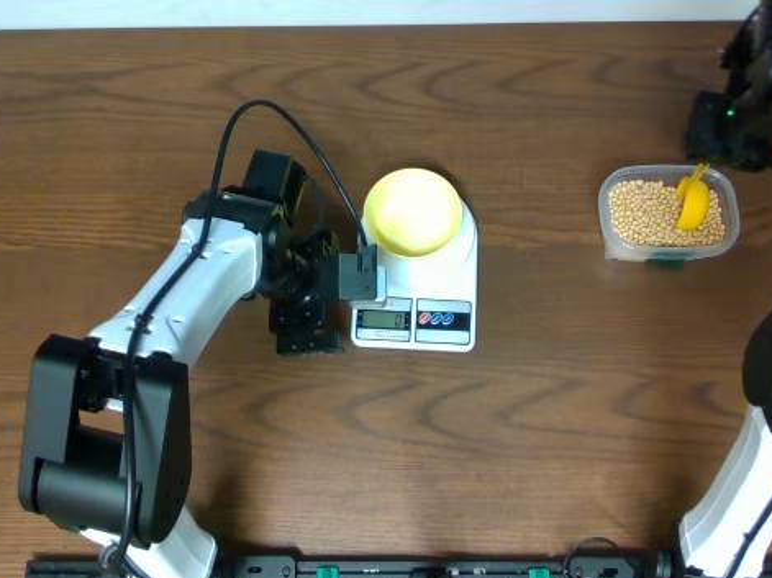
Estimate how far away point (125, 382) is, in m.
0.488
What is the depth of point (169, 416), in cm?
45.7
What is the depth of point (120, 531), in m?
0.475
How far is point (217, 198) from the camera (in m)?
0.649
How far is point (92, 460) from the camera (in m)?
0.474
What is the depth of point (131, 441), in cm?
45.9
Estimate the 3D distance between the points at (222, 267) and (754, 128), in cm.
50.6
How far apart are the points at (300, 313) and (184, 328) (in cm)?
28.5
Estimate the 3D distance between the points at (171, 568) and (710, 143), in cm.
65.8
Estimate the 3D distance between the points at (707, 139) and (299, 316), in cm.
46.0
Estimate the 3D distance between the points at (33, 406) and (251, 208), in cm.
25.2
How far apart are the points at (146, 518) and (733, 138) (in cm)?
64.0
